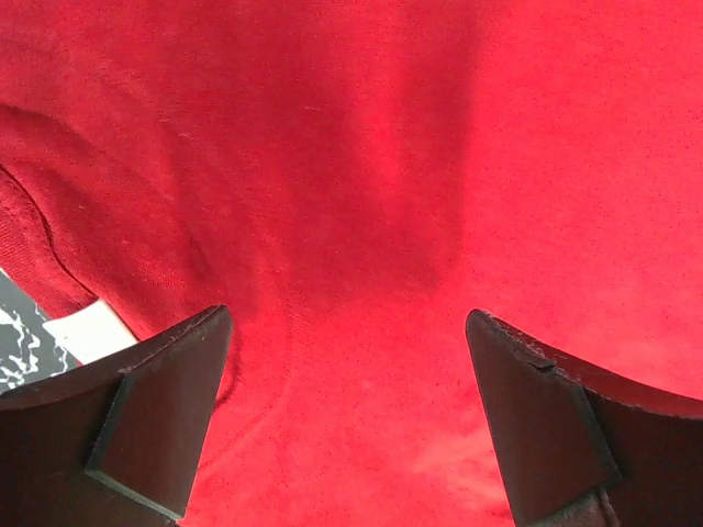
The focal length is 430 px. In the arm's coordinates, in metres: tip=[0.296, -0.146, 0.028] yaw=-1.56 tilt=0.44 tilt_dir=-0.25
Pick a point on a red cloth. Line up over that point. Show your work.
Red cloth: pixel (357, 172)
Going straight down, the gripper lands at: (342, 296)
Gap right in the image ≈ 0.005 m
Gap up in the image ≈ 0.049 m
Image right, in the arm's axes = (cos(yaw), sin(yaw)) = (cos(-1.56), sin(-1.56)) = (0.011, -1.000)
Image up, in the arm's axes = (-sin(yaw), cos(yaw)) = (1.000, 0.011)
Move = gap right × image right + gap up × image up = 0.005 × (0.011, -1.000) + 0.049 × (1.000, 0.011) = (0.049, -0.004) m
Target = tip + move = (0.296, -0.146) + (0.049, -0.004) = (0.345, -0.150) m
Distance to move = √(0.049² + (-0.004)²) = 0.049 m
Lined up to begin with (within 0.02 m)? 0.049 ≥ 0.02, so no
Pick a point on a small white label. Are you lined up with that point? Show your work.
Small white label: pixel (93, 334)
Going straight down, the gripper lands at: (342, 296)
Gap right in the image ≈ -0.095 m
Gap up in the image ≈ -0.011 m
Image right, in the arm's axes = (cos(yaw), sin(yaw)) = (cos(-1.56), sin(-1.56)) = (0.011, -1.000)
Image up, in the arm's axes = (-sin(yaw), cos(yaw)) = (1.000, 0.011)
Move = gap right × image right + gap up × image up = -0.095 × (0.011, -1.000) + (-0.011) × (1.000, 0.011) = (-0.012, 0.095) m
Target = tip + move = (0.296, -0.146) + (-0.012, 0.095) = (0.284, -0.051) m
Distance to move = √((-0.012)² + 0.095²) = 0.096 m
Lined up (within 0.02 m)? 0.096 ≥ 0.02, so no
